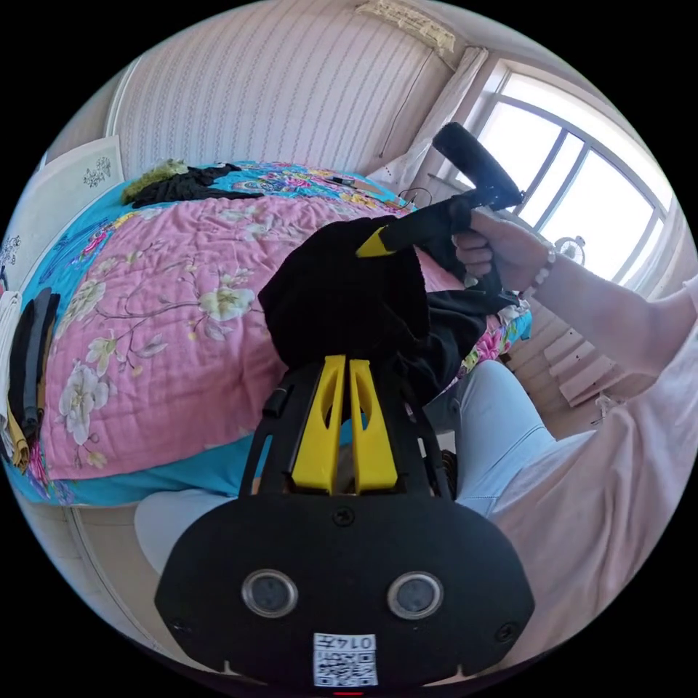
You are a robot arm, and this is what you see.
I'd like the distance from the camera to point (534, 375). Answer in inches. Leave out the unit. 58.1
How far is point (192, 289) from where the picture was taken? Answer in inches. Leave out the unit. 12.6
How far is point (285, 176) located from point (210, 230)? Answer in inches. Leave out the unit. 40.8
